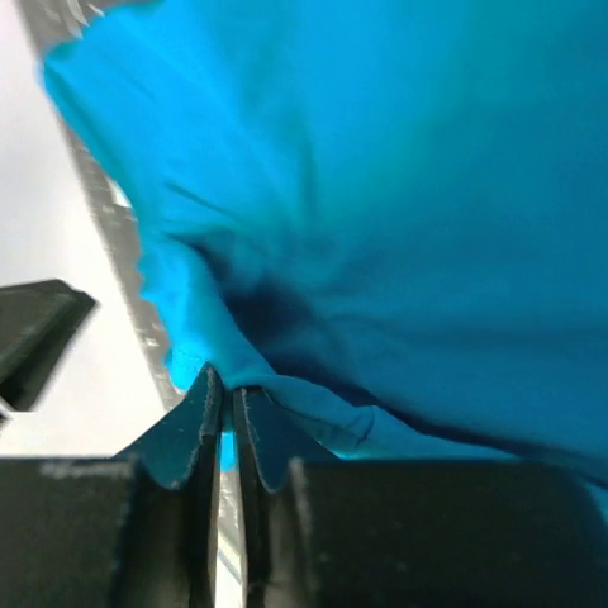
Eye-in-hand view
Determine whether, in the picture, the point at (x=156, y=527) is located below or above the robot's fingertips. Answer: below
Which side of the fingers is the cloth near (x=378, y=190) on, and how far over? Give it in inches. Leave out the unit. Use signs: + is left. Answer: -1.7
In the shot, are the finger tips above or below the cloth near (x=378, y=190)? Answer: below
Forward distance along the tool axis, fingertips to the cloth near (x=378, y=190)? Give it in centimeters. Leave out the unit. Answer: 3.2
